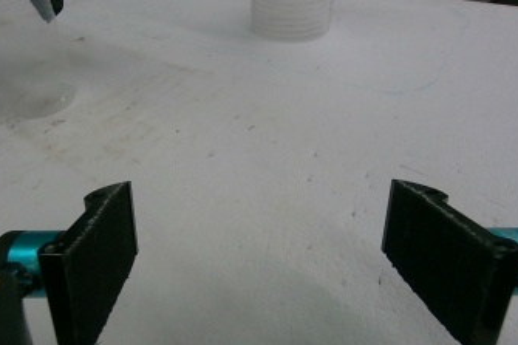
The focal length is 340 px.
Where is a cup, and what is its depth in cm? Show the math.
Position in the image: (286, 19)
Endpoints: (252, 20), (330, 20)
Size in pixels = 330 - 252 = 78 px
True size ≈ 6.4 cm
Distance from the camera = focal length · true size / size in pixels = 340 · 6.4 / 78 = 27.9 cm
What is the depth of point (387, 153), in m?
0.17
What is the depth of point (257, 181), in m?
0.17
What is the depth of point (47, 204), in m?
0.17
